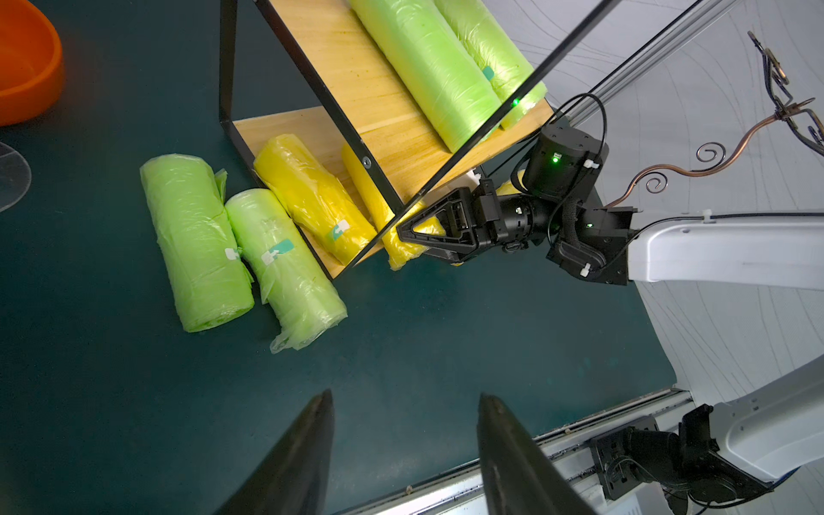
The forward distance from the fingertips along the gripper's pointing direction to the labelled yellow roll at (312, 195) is 0.204 m.
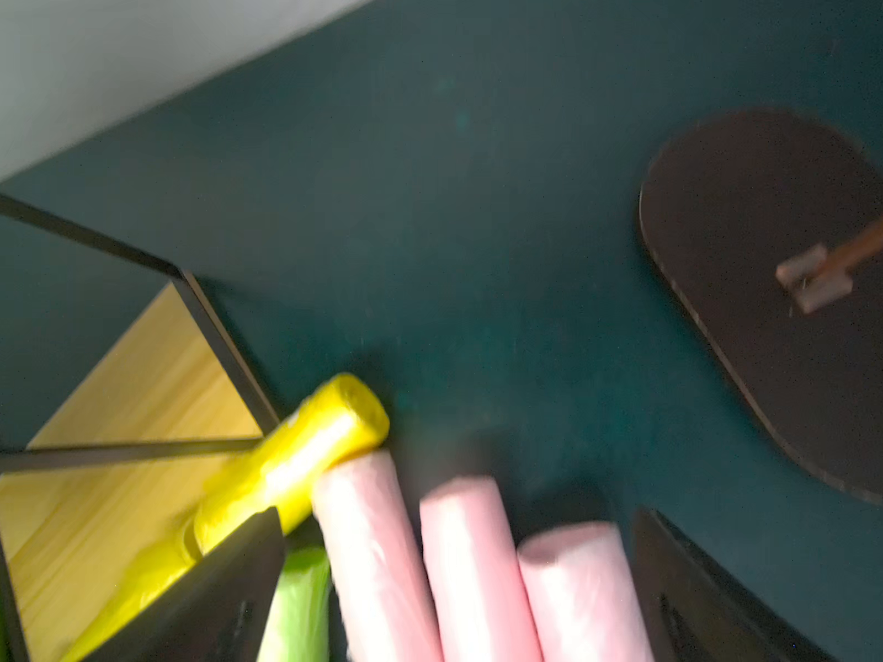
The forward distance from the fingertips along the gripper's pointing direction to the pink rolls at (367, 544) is 0.084 m.
